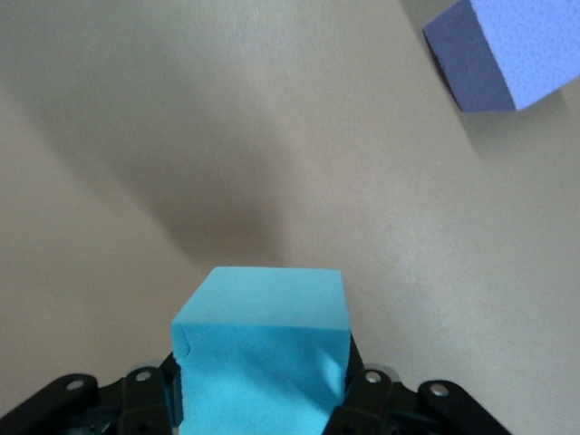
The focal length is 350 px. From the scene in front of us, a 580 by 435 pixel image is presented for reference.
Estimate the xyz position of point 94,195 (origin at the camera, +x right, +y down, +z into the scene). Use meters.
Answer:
(-0.137, -0.018, 0.242)

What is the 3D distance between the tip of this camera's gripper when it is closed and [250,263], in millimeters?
97

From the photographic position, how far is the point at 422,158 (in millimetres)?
232

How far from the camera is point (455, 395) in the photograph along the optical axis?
10.3cm

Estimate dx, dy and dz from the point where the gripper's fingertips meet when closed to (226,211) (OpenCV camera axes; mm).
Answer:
(-36, -69, 79)

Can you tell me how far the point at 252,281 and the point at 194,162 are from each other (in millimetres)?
116

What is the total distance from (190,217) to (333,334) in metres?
0.161

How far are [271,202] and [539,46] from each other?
16.6cm

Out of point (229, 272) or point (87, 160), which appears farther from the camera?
point (87, 160)

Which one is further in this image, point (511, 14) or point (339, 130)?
point (339, 130)

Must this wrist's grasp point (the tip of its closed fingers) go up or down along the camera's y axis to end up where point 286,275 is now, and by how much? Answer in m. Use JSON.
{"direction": "up", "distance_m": 0.038}

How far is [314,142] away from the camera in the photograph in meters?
0.231

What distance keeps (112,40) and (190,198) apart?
109mm

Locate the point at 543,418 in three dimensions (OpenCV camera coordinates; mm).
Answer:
(203, 160, 284)

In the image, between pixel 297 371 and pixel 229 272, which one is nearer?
pixel 297 371

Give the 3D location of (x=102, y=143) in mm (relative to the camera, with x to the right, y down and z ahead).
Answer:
(-127, -52, 233)

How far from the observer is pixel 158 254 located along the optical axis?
0.252 metres

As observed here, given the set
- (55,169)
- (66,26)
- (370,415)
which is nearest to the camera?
(370,415)

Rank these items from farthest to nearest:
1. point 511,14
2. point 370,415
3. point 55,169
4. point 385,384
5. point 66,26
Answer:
point 55,169 > point 66,26 > point 511,14 > point 385,384 > point 370,415

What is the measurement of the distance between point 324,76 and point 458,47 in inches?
3.01

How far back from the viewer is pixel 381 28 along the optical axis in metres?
0.213

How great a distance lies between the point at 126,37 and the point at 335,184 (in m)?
0.161

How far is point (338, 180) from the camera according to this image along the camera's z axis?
237 millimetres

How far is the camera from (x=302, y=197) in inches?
9.46

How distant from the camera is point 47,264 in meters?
0.256

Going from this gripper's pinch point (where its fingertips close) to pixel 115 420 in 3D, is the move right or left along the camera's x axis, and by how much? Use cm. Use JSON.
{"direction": "left", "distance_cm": 4.2}

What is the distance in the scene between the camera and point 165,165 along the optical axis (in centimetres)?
23.6
